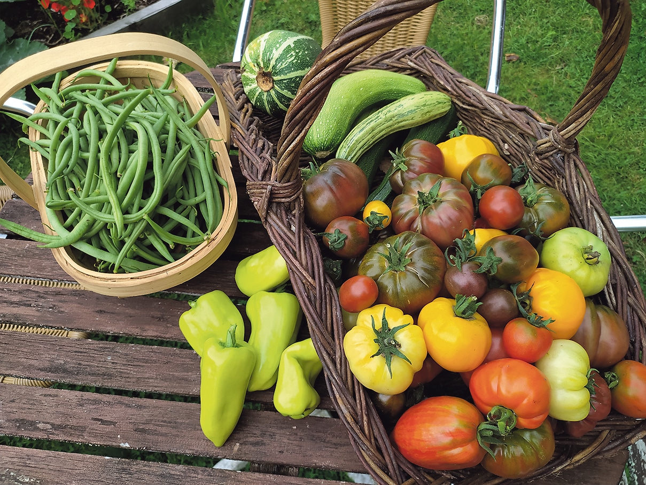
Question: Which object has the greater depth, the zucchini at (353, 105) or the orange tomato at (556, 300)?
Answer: the zucchini

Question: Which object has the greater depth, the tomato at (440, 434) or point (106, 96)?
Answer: point (106, 96)

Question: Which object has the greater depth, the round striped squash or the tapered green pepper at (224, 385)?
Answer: the round striped squash

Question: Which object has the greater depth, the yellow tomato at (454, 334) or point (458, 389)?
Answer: point (458, 389)

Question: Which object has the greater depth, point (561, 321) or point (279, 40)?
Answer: point (279, 40)

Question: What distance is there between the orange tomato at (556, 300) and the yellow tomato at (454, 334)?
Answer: about 104 millimetres

